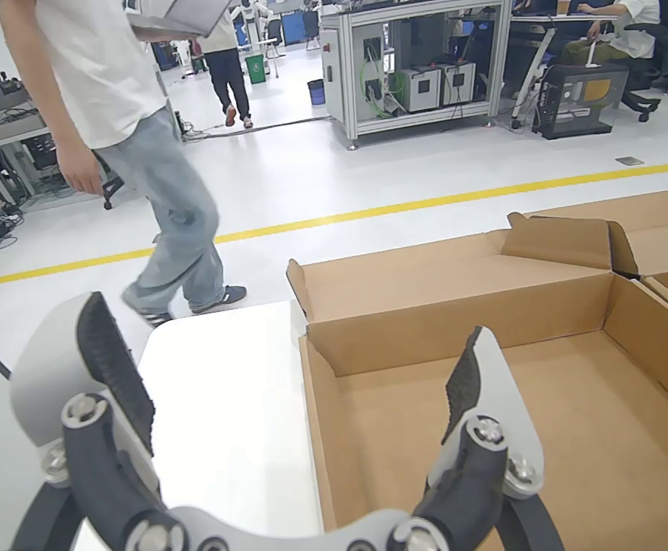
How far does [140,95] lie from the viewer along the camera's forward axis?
2.916 feet

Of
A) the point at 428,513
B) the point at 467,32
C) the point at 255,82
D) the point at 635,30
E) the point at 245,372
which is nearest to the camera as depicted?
the point at 428,513

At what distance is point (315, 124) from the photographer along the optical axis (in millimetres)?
3661

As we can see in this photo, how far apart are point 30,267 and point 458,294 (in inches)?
107.91

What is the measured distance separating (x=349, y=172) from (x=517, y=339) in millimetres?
2400

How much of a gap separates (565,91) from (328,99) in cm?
177.6

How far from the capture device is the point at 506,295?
1.205ft

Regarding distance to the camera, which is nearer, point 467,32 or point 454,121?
point 454,121

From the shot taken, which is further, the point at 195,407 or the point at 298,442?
the point at 195,407

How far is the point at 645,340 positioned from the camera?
13.49 inches

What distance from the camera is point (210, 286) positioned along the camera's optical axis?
4.510 feet

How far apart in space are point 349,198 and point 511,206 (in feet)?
2.95

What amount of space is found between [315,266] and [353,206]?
1.68 meters

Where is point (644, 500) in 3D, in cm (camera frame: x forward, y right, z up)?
(25.2, 22.8, -16.2)

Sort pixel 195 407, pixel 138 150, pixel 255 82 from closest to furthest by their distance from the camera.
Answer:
1. pixel 195 407
2. pixel 138 150
3. pixel 255 82

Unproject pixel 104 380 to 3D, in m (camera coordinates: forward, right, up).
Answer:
(0.079, -0.057, -0.026)

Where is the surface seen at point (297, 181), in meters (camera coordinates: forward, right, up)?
(2.613, -0.266, 0.680)

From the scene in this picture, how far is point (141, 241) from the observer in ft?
7.08

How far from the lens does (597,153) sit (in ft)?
8.18

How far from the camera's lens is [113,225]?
2420mm

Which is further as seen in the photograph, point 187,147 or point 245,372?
point 187,147

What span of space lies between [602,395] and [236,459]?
0.34m

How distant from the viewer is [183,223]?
1.09 m
